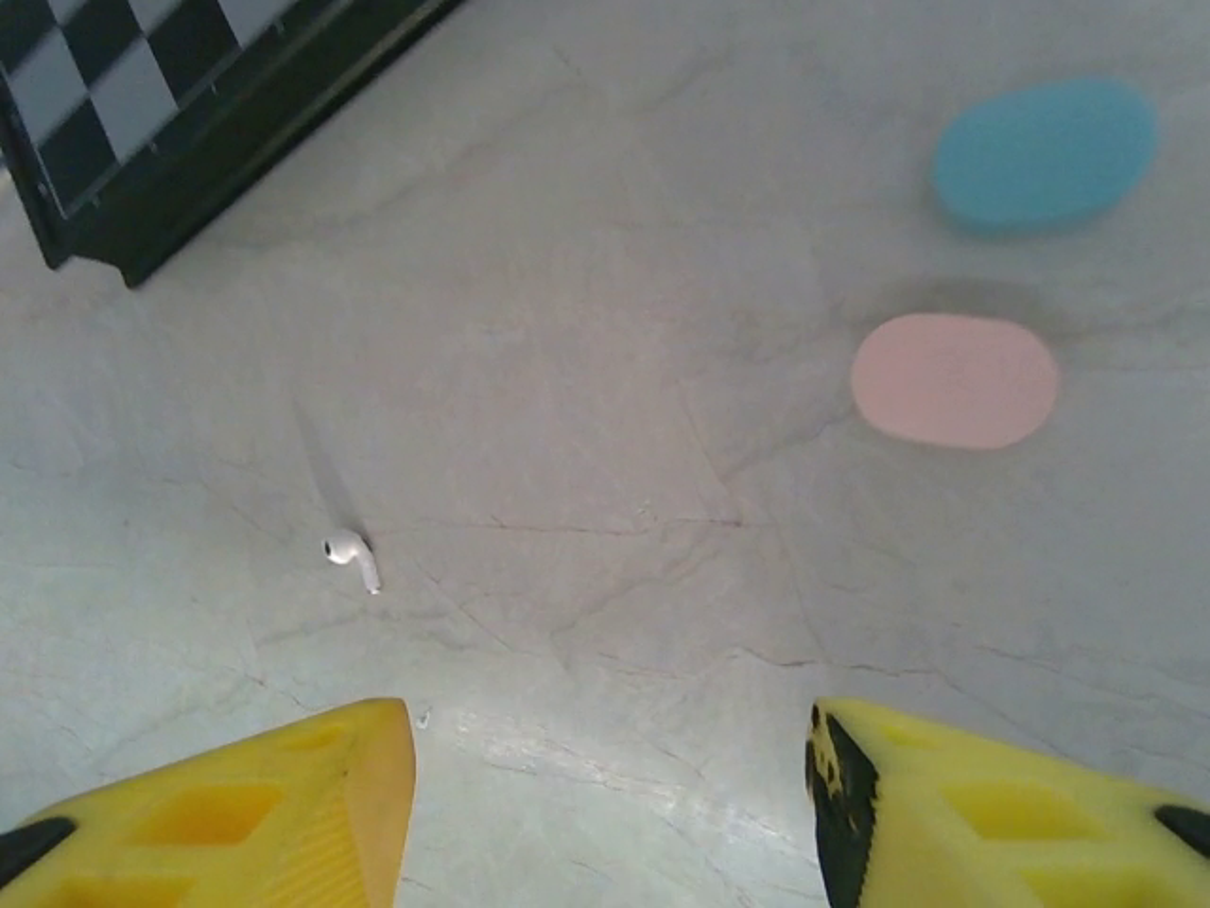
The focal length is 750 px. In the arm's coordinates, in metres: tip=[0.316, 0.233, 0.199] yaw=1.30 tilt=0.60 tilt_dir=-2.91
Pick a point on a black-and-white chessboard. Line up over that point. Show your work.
Black-and-white chessboard: pixel (99, 74)
Spot straight below the gripper: (767, 581)
Offset right in the image ≈ -0.285 m
Offset up in the image ≈ 0.225 m
Image right, in the arm's axes = (cos(yaw), sin(yaw)) = (cos(1.30), sin(1.30)) = (0.267, 0.964)
Image up, in the arm's axes = (-sin(yaw), cos(yaw)) = (-0.964, 0.267)
Move = offset right × image right + offset up × image up = -0.285 × (0.267, 0.964) + 0.225 × (-0.964, 0.267) = (-0.293, -0.215) m
Goal = tip + move = (0.316, 0.233) + (-0.293, -0.215) = (0.023, 0.018) m
Distance to move = √((-0.293)² + (-0.215)²) = 0.363 m
Already lined up (within 0.02 m)? 0.363 ≥ 0.02, so no
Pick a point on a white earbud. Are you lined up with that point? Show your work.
White earbud: pixel (346, 547)
Spot straight below the gripper: (767, 581)
Offset right in the image ≈ -0.177 m
Offset up in the image ≈ 0.011 m
Image right, in the arm's axes = (cos(yaw), sin(yaw)) = (cos(1.30), sin(1.30)) = (0.267, 0.964)
Image up, in the arm's axes = (-sin(yaw), cos(yaw)) = (-0.964, 0.267)
Move = offset right × image right + offset up × image up = -0.177 × (0.267, 0.964) + 0.011 × (-0.964, 0.267) = (-0.058, -0.168) m
Goal = tip + move = (0.316, 0.233) + (-0.058, -0.168) = (0.258, 0.065) m
Distance to move = √((-0.058)² + (-0.168)²) = 0.178 m
Lined up (within 0.02 m)? 0.178 ≥ 0.02, so no
